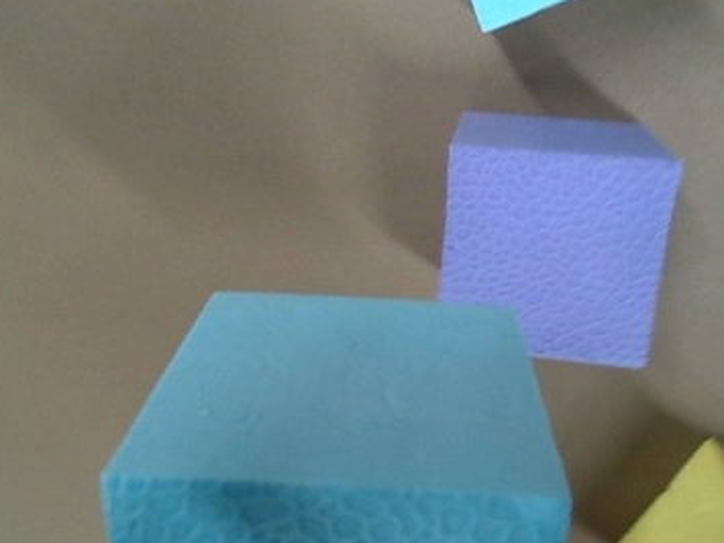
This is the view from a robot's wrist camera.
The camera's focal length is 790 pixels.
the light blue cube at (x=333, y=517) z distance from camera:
100 millimeters
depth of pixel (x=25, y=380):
332 millimeters
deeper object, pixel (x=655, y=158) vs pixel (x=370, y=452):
pixel (x=655, y=158)
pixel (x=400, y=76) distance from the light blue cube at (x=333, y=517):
192 millimeters
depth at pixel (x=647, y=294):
214 millimeters
